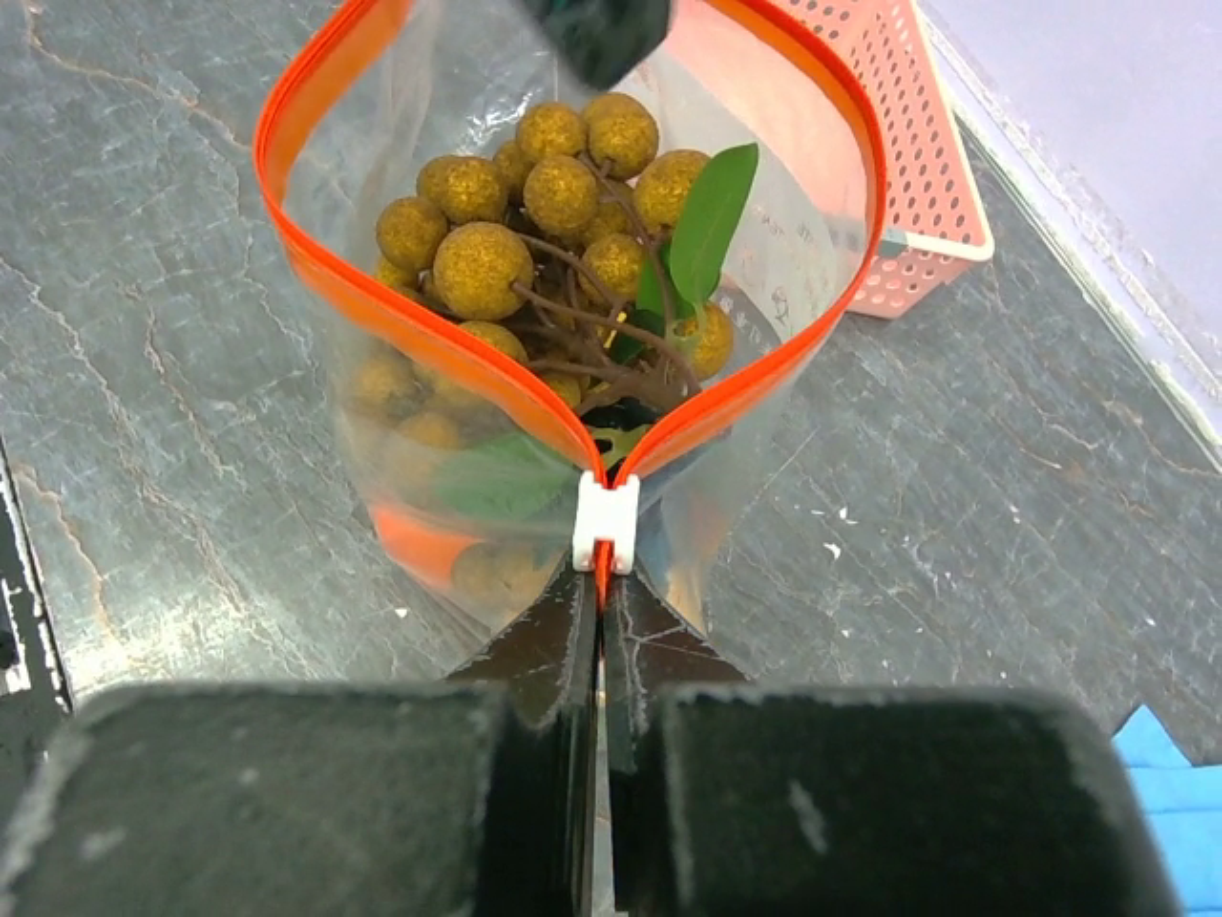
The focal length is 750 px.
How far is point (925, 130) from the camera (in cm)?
50.2
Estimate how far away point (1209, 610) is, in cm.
48.4
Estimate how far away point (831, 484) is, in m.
0.432
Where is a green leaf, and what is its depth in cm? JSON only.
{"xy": [715, 205], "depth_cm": 17.5}
